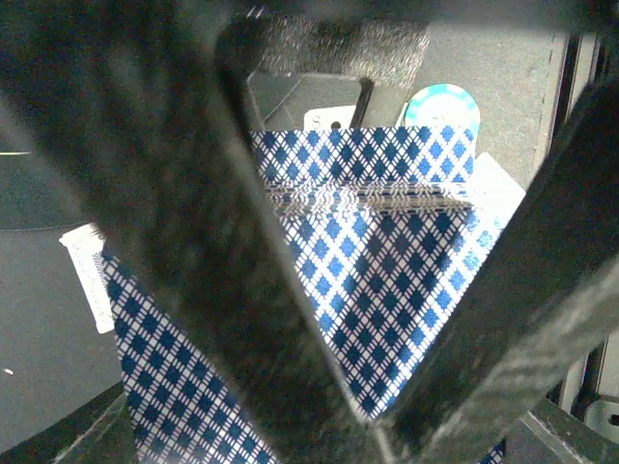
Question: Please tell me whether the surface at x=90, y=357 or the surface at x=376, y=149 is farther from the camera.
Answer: The surface at x=90, y=357

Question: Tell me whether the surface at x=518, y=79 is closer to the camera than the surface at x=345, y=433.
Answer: Nope

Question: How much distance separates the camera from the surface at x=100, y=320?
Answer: 0.246 m

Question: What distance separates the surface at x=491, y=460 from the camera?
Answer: 0.072 m

